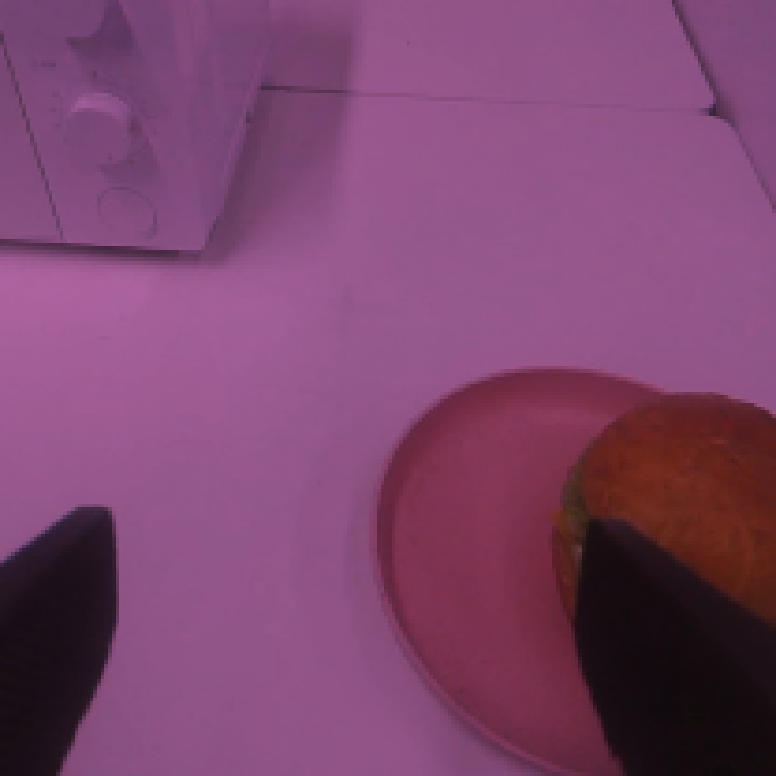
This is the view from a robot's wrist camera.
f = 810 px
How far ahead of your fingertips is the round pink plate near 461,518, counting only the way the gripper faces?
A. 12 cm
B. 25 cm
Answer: B.
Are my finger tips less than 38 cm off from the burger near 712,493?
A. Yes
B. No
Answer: A.
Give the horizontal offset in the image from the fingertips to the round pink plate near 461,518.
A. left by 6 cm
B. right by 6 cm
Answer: B.
